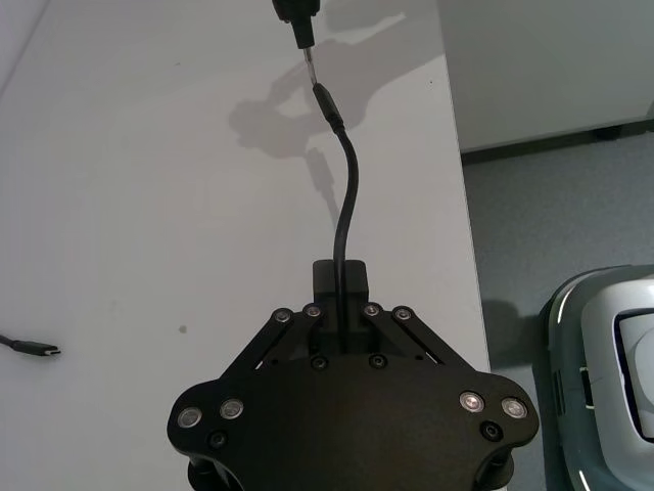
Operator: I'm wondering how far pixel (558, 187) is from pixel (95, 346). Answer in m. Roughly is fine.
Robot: ~1.14 m
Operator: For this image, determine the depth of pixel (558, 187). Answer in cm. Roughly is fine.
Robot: ~106 cm
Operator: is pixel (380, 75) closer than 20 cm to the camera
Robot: No
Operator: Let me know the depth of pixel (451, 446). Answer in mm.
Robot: ~90 mm
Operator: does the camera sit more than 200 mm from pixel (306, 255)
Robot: Yes
